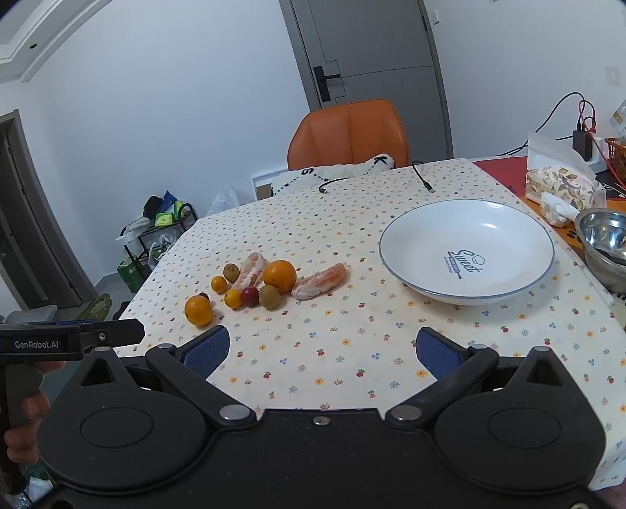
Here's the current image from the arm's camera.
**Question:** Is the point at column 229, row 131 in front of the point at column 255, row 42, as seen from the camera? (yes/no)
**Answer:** No

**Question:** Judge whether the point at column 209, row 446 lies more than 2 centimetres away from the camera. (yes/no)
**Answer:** Yes

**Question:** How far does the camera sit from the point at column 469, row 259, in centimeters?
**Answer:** 32

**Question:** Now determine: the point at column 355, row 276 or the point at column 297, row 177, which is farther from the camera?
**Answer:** point at column 297, row 177

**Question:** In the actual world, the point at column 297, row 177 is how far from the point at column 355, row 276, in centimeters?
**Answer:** 77

